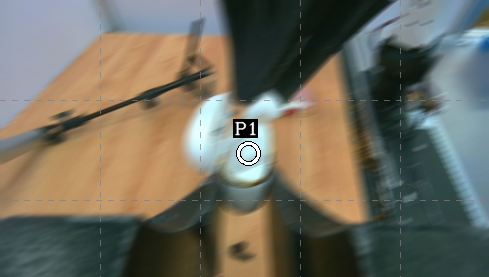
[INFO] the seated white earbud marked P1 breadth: 1.5 centimetres
